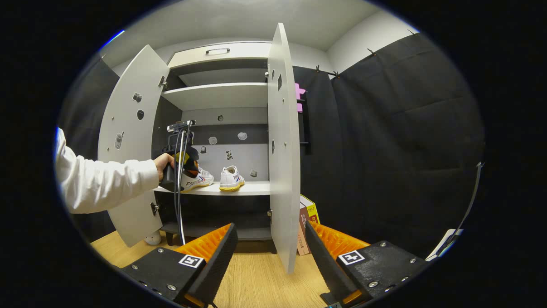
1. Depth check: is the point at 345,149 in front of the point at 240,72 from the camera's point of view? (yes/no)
no
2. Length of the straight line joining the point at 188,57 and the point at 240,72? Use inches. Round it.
around 11 in
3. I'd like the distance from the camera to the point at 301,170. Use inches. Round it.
around 37 in
